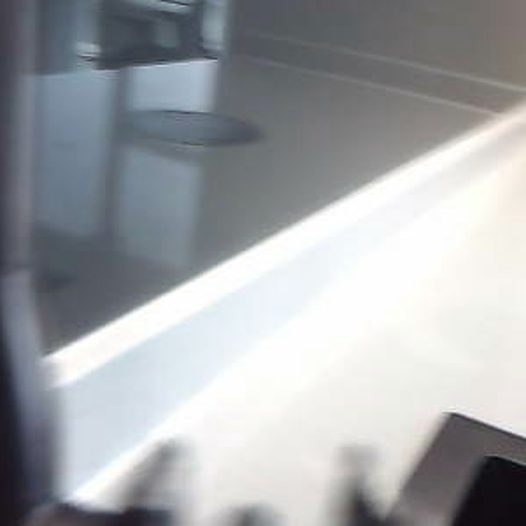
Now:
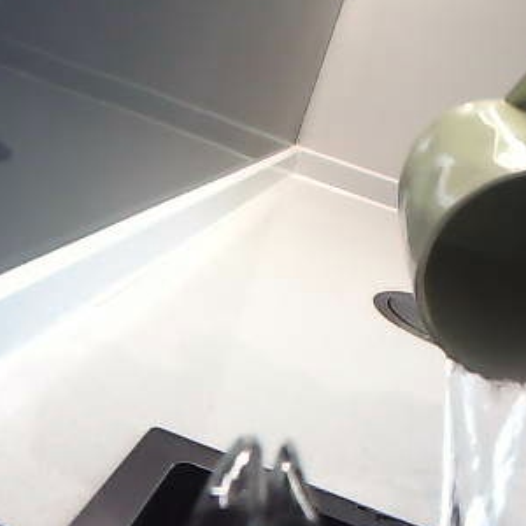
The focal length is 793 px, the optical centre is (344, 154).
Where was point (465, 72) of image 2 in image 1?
out of view
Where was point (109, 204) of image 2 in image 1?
[358, 169]
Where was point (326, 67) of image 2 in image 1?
out of view
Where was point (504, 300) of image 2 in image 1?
out of view
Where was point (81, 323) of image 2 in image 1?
[346, 299]
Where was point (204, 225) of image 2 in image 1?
[461, 188]
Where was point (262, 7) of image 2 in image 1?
out of view
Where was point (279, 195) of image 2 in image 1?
out of view
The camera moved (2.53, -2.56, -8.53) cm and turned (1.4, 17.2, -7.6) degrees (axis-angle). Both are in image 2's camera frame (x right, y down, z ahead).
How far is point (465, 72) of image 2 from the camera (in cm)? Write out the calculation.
In image 1: out of view, so can't triangulate
Depth ≈ 133.9 cm
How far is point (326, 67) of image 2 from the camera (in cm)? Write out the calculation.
In image 1: out of view, so can't triangulate
Depth ≈ 137.1 cm
